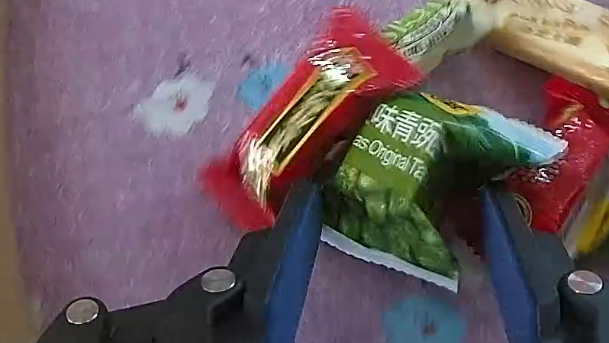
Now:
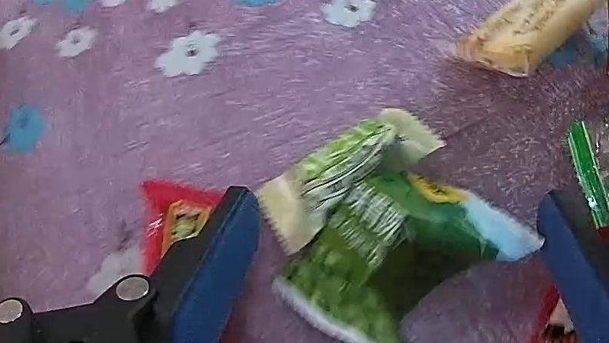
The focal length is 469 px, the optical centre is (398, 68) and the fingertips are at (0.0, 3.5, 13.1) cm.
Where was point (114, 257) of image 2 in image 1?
[169, 84]
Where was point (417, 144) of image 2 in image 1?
[482, 18]
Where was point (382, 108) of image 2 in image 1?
out of view
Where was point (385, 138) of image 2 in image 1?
[456, 9]
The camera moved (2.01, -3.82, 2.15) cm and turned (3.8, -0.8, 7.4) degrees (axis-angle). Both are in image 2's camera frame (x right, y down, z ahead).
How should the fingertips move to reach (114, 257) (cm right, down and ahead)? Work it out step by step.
Same point in image 1: (169, 84)
Lens distortion: too large to triangulate
Depth ≈ 12.7 cm
Right of the camera ≈ -9.5 cm
Down from the camera ≈ 6.3 cm
From the fingertips = (right, down, depth) - fingertips = (-9.5, 6.3, 12.7) - (0.0, 3.5, 13.1) = (-9.5, 2.8, -0.4) cm
Between the fingers? no
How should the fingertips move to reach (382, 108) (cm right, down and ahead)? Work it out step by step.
Same point in image 1: out of view, so can't triangulate
Depth ≈ 16.5 cm
Right of the camera = (x - centre x) * depth / focal length = (382 - 398) * 16.5 / 469 = -0.6 cm
Down from the camera = (y - centre y) * depth / focal length = (108 - 68) * 16.5 / 469 = 1.4 cm
From the fingertips = (right, down, depth) - fingertips = (-0.6, 1.4, 16.5) - (0.0, 3.5, 13.1) = (-0.6, -2.1, 3.4) cm
Between the fingers? no
